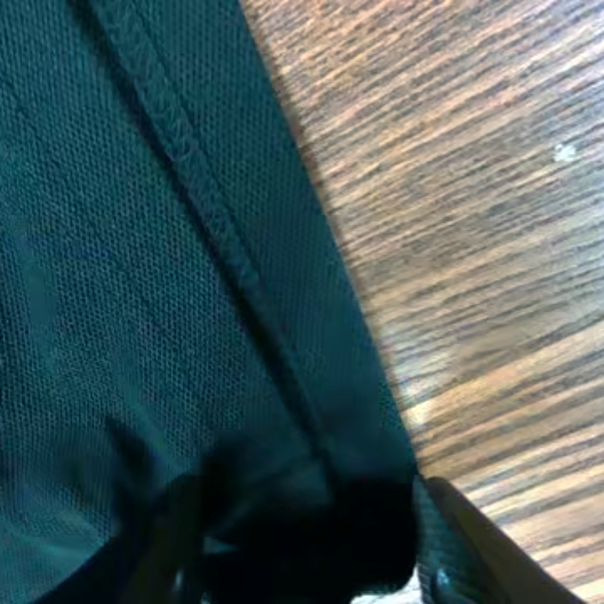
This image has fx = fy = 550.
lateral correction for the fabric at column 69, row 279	left
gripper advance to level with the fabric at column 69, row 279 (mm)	10
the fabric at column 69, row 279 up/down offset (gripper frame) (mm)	37 up
